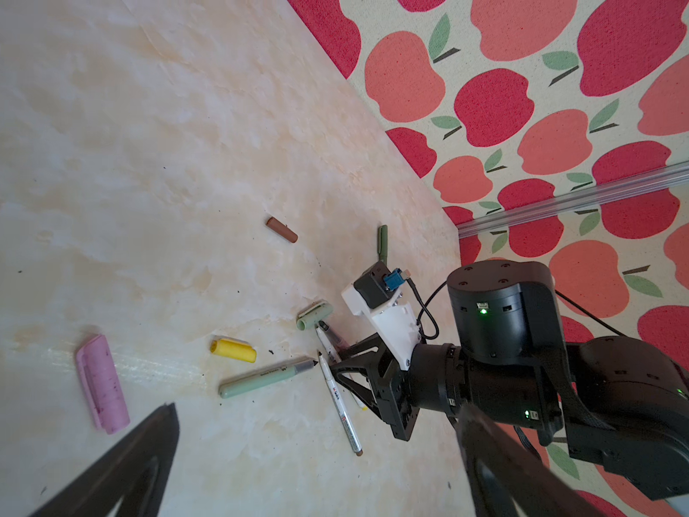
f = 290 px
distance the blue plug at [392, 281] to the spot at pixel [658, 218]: 0.802 m
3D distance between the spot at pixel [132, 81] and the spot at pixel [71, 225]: 0.129 m
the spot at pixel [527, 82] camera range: 0.593 m
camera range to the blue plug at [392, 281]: 0.295 m
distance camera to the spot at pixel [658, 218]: 0.733 m
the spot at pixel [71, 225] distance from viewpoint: 0.177 m
